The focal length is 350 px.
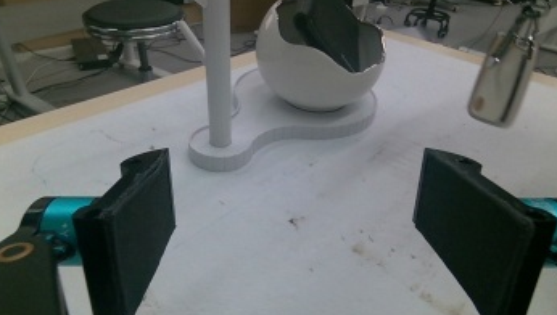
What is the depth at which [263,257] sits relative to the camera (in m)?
0.235

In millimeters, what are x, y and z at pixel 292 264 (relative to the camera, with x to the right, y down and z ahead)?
(9, 72, 233)

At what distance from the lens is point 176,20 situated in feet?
3.645

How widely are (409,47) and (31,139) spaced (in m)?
0.590

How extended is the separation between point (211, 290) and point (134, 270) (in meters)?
0.149

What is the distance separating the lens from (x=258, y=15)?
267.7 cm

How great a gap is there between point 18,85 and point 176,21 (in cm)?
90.7

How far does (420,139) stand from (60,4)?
1794 mm

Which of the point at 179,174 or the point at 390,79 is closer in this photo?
the point at 179,174

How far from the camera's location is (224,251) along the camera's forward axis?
0.237 metres

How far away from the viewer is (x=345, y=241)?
0.833ft

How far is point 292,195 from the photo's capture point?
29.0cm

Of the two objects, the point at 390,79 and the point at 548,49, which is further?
the point at 548,49

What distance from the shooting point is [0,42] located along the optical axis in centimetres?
137.9

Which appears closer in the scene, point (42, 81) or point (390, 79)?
point (390, 79)

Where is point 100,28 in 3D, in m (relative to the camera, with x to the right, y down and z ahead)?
(-0.528, -0.384, 1.021)

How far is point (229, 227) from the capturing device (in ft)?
0.835

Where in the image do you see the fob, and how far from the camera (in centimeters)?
(504, 74), 28.1 centimeters
